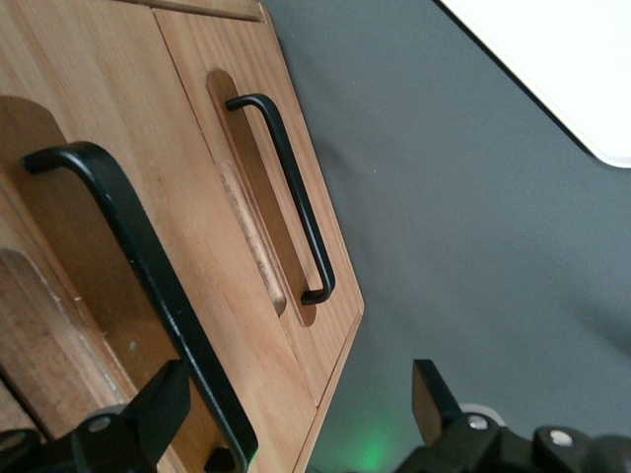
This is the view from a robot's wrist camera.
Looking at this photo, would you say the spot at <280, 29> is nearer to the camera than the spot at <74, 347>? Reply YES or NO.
NO
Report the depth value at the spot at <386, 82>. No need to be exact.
14 inches
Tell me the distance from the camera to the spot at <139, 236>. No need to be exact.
6 inches
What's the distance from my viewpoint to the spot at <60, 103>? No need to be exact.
6 inches
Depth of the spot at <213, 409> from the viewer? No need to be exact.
6 inches
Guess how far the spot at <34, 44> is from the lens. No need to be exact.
6 inches
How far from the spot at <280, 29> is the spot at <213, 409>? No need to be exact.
13 inches
